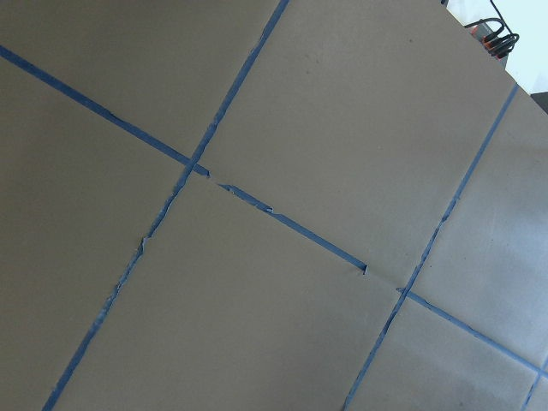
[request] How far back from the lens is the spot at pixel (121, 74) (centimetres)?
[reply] Around 45.4 centimetres.
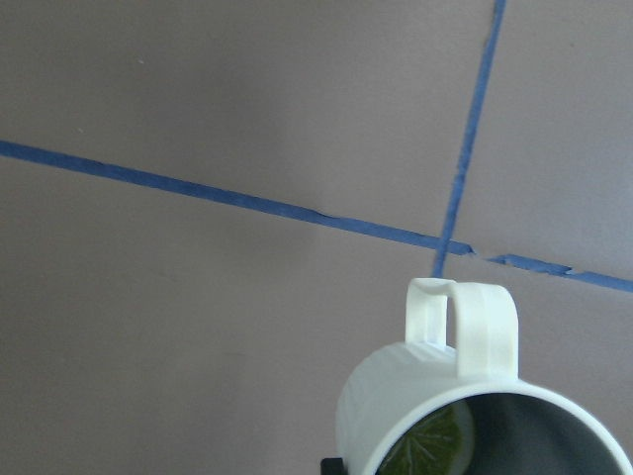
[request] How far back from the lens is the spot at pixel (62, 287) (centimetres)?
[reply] Around 31.4 centimetres.
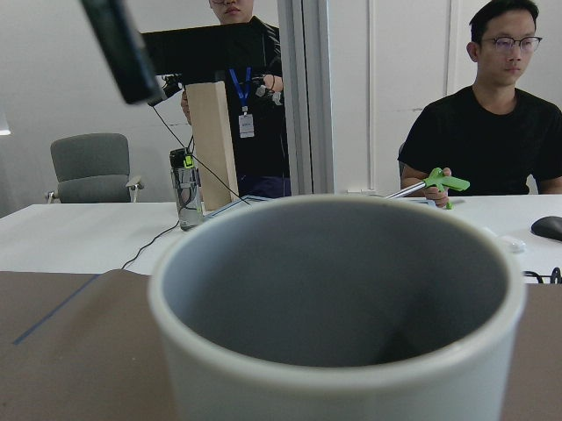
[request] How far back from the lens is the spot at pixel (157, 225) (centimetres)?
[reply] Around 122.3 centimetres.
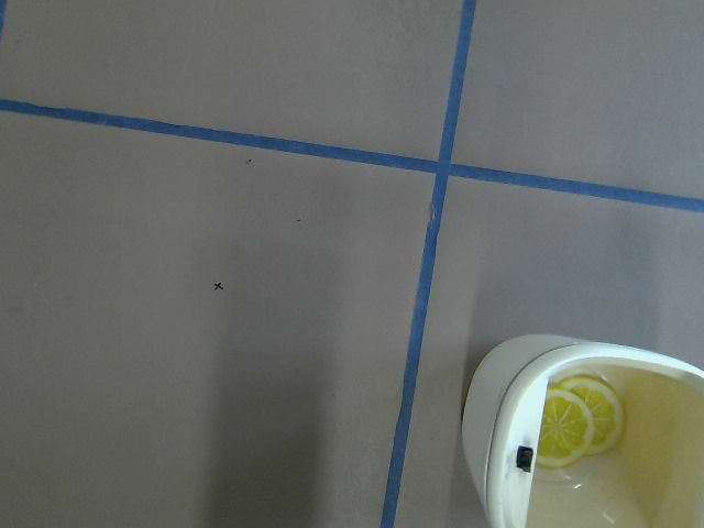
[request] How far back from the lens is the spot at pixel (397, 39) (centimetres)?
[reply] Around 42.4 centimetres.
